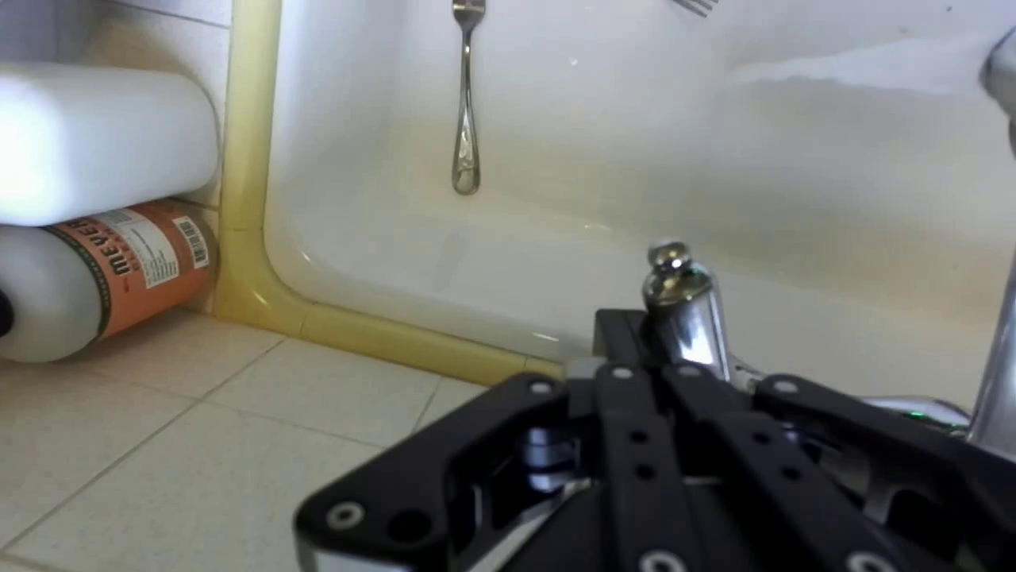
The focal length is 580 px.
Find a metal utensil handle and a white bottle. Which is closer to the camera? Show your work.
Metal utensil handle: pixel (467, 153), depth ~ 51.2 cm
White bottle: pixel (107, 128), depth ~ 27.6 cm
Compare the depths: 27.6 < 51.2
Closer to the camera: white bottle
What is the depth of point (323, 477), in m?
0.27
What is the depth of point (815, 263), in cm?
50.6
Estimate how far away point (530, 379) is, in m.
0.12
